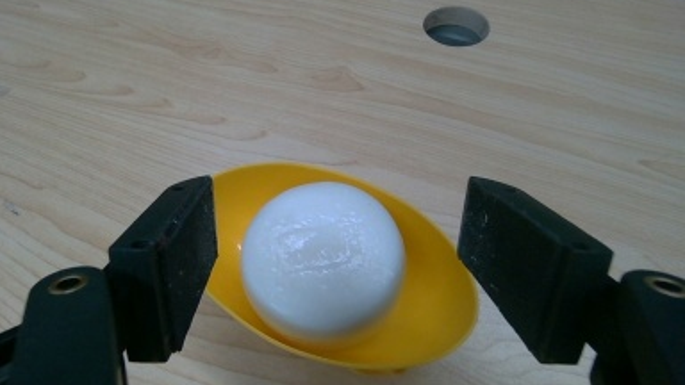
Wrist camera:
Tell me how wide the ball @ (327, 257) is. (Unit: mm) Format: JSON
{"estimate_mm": 61}
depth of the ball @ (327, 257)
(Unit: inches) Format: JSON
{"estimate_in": 5.8}
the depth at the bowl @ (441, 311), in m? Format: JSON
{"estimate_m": 0.152}
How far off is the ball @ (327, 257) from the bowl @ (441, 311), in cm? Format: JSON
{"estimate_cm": 5.0}
